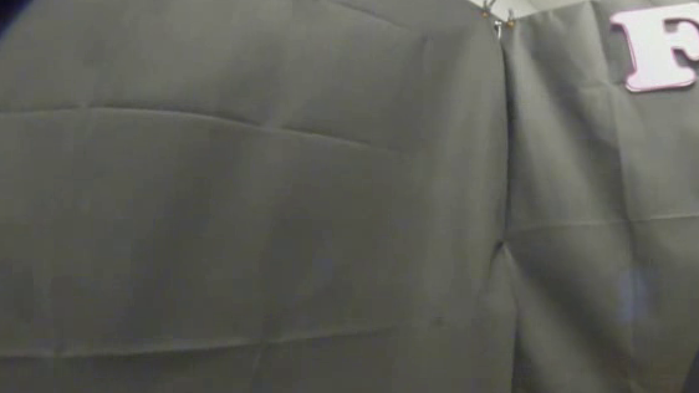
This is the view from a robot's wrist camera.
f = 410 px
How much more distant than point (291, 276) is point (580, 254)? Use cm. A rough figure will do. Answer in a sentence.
With point (291, 276) set to zero depth, point (580, 254) sits at 11 centimeters.
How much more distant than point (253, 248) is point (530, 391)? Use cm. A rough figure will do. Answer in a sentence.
With point (253, 248) set to zero depth, point (530, 391) sits at 13 centimeters.
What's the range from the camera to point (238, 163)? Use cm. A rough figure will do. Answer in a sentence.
Seen from the camera, point (238, 163) lies at a depth of 67 centimeters.
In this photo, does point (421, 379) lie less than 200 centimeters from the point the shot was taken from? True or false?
true
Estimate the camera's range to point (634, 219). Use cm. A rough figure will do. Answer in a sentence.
The distance between the lens and point (634, 219) is 69 centimeters.
